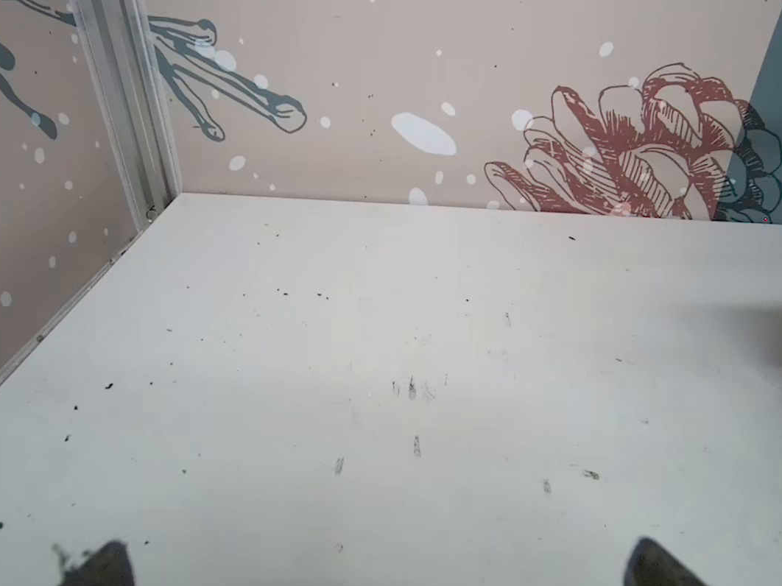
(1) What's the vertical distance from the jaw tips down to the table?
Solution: I'd estimate 11 centimetres.
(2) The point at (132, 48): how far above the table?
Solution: It's 12 centimetres up.
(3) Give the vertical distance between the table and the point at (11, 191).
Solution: It's 5 centimetres up.
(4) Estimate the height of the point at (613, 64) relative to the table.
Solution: It's 11 centimetres up.
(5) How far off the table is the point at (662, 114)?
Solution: Its height is 7 centimetres.
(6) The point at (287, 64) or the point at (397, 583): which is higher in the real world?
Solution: It's the point at (287, 64).
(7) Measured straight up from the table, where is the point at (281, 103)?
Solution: Its height is 7 centimetres.
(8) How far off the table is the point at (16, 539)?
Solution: Its height is 0 centimetres.
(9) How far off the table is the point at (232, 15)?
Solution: Its height is 14 centimetres.
